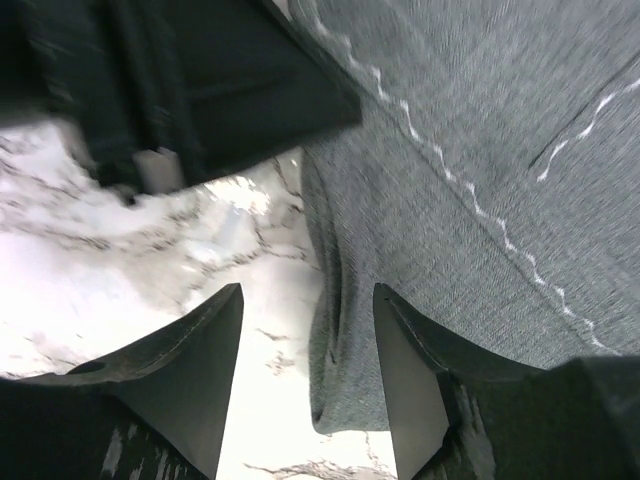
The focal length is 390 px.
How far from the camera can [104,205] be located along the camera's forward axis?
18.8 cm

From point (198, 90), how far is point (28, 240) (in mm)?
151

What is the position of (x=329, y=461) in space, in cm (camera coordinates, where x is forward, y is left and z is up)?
(23.8, -0.4, -13.4)

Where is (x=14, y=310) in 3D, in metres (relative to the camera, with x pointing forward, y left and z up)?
(0.212, 0.168, -0.037)

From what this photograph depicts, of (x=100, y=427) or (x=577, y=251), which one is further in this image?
(x=577, y=251)

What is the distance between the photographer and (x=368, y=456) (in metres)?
0.235

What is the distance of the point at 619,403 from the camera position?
3.2 centimetres

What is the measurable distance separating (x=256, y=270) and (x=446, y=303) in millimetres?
96

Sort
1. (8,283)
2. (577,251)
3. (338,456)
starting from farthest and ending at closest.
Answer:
(338,456) > (8,283) > (577,251)

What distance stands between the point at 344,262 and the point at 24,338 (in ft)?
0.608

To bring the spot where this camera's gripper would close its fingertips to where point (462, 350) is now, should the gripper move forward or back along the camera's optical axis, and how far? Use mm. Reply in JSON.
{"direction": "back", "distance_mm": 65}

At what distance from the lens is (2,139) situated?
179mm

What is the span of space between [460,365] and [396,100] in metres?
0.124

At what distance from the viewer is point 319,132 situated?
0.144 meters

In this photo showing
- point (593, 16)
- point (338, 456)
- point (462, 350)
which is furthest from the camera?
point (338, 456)

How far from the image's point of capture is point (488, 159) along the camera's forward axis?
6.75 inches

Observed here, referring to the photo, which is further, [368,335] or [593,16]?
[368,335]

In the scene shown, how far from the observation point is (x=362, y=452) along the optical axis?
0.767 ft

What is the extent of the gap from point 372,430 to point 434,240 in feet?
0.386

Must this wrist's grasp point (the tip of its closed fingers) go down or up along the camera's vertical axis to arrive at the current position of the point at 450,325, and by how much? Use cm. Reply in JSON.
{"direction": "down", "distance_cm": 2.3}

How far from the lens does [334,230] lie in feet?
0.611

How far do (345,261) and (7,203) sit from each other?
0.168m

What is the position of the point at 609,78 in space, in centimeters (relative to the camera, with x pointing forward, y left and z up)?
(15.8, -11.7, 6.7)

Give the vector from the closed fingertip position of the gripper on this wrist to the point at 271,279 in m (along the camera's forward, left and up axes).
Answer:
(0.048, 0.020, 0.001)

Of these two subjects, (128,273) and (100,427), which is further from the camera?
(128,273)

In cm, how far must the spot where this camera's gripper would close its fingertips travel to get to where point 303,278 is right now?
4.7

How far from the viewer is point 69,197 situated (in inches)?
7.38
